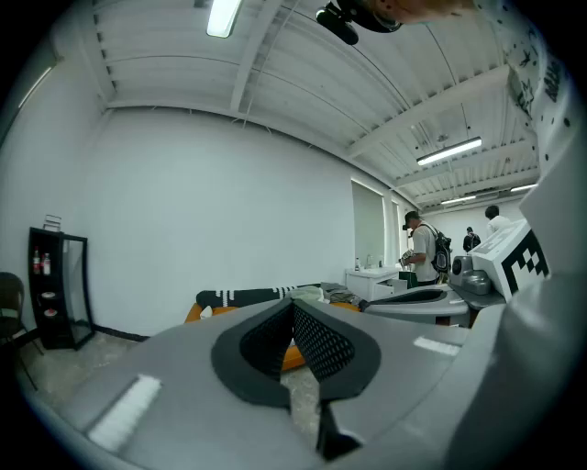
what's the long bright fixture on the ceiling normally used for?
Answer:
Lighting the room
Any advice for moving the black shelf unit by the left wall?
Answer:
Take the items off its shelves first, then keep it upright while moving it.
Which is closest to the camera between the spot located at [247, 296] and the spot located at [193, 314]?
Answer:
The spot located at [193, 314]
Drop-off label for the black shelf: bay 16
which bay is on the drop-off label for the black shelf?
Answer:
Bay 16
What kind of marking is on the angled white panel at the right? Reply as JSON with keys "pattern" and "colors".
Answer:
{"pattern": "blocky checkered squares", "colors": ["black", "white"]}
